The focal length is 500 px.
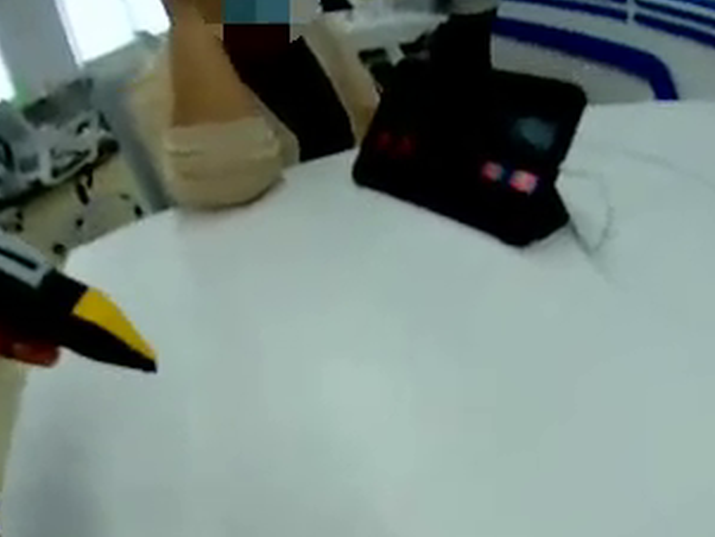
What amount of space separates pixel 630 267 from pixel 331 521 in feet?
0.970

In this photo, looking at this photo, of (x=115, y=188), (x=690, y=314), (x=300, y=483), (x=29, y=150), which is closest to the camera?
(x=300, y=483)

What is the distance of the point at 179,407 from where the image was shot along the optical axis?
30.8 centimetres

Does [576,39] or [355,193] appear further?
[576,39]

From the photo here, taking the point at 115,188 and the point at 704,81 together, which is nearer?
the point at 704,81

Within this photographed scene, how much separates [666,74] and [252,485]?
2.711 meters

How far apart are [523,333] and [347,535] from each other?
0.173m

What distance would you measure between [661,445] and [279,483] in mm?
214

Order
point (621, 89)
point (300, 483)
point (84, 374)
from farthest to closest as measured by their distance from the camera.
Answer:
point (621, 89), point (84, 374), point (300, 483)

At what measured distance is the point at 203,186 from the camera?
21.37 inches

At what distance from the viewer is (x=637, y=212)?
420mm

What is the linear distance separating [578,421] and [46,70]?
455.1cm

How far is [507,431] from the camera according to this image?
252mm

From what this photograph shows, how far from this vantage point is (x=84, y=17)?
10.902 ft

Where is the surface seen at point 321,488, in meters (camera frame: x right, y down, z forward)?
(-0.019, 0.114, 0.241)

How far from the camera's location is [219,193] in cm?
54.3

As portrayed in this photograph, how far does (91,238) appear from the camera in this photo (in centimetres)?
249.9

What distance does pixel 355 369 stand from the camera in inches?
12.22

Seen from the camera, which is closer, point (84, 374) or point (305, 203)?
point (84, 374)

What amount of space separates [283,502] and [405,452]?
0.231 feet

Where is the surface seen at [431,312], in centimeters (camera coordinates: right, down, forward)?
(5.1, 3.0, 34.6)

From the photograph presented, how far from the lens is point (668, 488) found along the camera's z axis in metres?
0.202

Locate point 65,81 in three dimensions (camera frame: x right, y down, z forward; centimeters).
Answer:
(-240.4, -171.8, 352.2)
